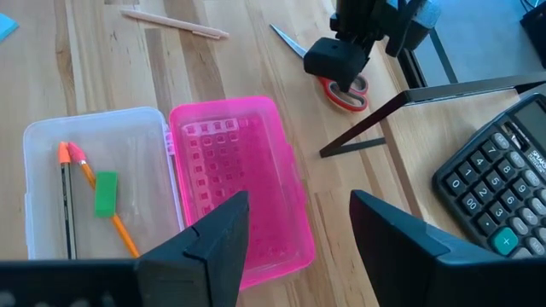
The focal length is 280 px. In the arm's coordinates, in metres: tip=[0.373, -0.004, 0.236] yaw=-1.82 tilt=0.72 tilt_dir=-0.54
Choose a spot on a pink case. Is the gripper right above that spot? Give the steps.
Pink case: at (234, 153)
Where the gripper would land: (236, 232)
Error right in the picture ≈ -0.008 m
Error up in the picture ≈ 0.100 m
Picture right, in the arm's axes = (cos(yaw), sin(yaw)) = (cos(-1.82), sin(-1.82)) = (-0.247, -0.969)
Picture up, in the arm's axes = (-sin(yaw), cos(yaw)) = (0.969, -0.247)
Move = error right × picture right + error up × picture up = -0.008 × (-0.247, -0.969) + 0.100 × (0.969, -0.247) = (0.099, -0.017) m
Target = tip + move = (0.373, -0.004) + (0.099, -0.017) = (0.472, -0.021) m
Distance to move = √(0.099² + (-0.017)²) = 0.100 m
Lined up (within 0.02 m)? 0.100 ≥ 0.02, so no
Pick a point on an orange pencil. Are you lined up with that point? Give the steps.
Orange pencil: at (77, 153)
Where the gripper would land: (236, 232)
Error right in the picture ≈ -0.182 m
Error up in the picture ≈ 0.082 m
Picture right, in the arm's axes = (cos(yaw), sin(yaw)) = (cos(-1.82), sin(-1.82)) = (-0.247, -0.969)
Picture up, in the arm's axes = (-sin(yaw), cos(yaw)) = (0.969, -0.247)
Move = error right × picture right + error up × picture up = -0.182 × (-0.247, -0.969) + 0.082 × (0.969, -0.247) = (0.124, 0.156) m
Target = tip + move = (0.373, -0.004) + (0.124, 0.156) = (0.497, 0.152) m
Distance to move = √(0.124² + 0.156²) = 0.199 m
Lined up (within 0.02 m)? 0.199 ≥ 0.02, so no
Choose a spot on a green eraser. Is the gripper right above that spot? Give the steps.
Green eraser: at (107, 177)
Where the gripper would land: (236, 232)
Error right in the picture ≈ -0.145 m
Error up in the picture ≈ 0.055 m
Picture right, in the arm's axes = (cos(yaw), sin(yaw)) = (cos(-1.82), sin(-1.82)) = (-0.247, -0.969)
Picture up, in the arm's axes = (-sin(yaw), cos(yaw)) = (0.969, -0.247)
Move = error right × picture right + error up × picture up = -0.145 × (-0.247, -0.969) + 0.055 × (0.969, -0.247) = (0.089, 0.127) m
Target = tip + move = (0.373, -0.004) + (0.089, 0.127) = (0.462, 0.123) m
Distance to move = √(0.089² + 0.127²) = 0.155 m
Lined up (within 0.02 m)? 0.155 ≥ 0.02, so no
